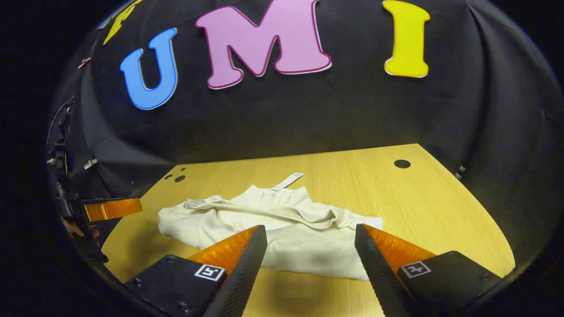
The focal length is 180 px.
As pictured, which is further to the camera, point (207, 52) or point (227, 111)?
point (227, 111)

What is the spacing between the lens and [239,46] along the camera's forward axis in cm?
37.3

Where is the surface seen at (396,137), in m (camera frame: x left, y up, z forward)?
(-0.436, 0.089, 0.572)

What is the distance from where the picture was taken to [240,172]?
0.621 meters

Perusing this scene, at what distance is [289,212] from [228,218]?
145mm

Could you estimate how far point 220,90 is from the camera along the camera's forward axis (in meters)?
0.475

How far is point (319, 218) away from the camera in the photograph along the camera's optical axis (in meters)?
0.330

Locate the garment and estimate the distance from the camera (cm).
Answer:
(280, 226), 34.5 cm

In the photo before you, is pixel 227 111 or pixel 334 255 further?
pixel 227 111

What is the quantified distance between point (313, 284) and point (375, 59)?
0.615 meters

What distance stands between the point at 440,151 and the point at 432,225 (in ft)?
1.838

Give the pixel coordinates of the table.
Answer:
(440, 209)

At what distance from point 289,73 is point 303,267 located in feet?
1.664

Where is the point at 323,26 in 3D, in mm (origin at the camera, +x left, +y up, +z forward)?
(-89, 381, 323)

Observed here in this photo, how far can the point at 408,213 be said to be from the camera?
303mm

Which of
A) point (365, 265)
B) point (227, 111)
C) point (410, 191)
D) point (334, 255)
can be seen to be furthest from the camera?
point (227, 111)

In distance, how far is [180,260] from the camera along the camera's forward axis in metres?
0.072

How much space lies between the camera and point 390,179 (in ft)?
1.407

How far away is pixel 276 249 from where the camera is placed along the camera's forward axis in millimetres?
272
